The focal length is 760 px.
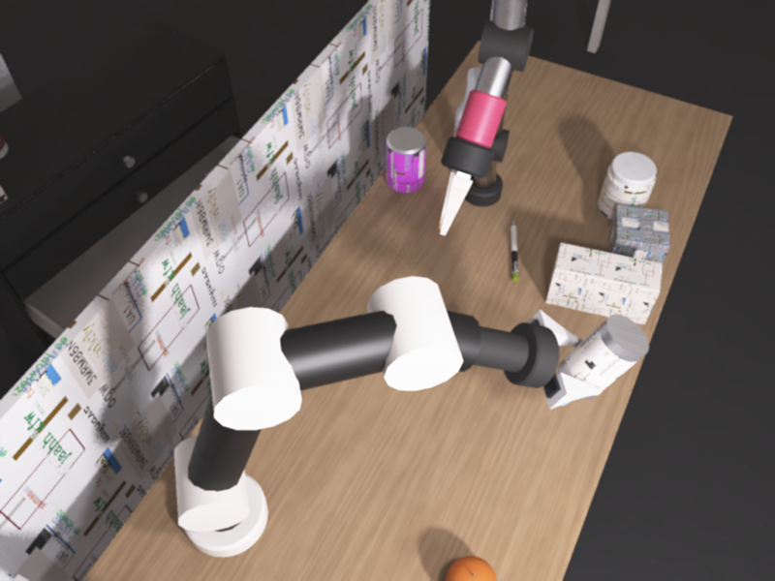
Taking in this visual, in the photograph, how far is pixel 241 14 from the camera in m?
3.018

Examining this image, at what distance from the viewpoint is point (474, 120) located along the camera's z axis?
1069 mm

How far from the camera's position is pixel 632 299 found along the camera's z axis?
49.72 inches

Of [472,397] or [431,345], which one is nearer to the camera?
[431,345]

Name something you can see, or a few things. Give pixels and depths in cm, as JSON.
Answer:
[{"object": "box", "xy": [639, 233], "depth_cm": 134.1}, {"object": "jar", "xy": [627, 183], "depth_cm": 136.6}]

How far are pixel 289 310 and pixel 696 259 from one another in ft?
4.713

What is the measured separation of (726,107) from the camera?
267.4cm

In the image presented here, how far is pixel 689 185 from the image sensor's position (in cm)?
150.4

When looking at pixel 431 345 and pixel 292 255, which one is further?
pixel 292 255

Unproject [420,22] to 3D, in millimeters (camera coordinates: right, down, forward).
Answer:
(78, -626, 1785)

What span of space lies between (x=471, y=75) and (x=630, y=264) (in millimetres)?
430

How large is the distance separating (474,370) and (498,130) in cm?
42.3

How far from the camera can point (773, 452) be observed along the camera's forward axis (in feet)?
6.209

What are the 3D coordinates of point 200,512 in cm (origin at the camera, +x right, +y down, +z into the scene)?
(-23.4, 27.8, 95.6)

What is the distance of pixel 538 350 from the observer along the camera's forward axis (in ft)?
2.977

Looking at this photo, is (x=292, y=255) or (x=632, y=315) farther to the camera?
(x=292, y=255)

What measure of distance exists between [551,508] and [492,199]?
0.600m

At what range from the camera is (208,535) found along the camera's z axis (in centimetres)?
105.6
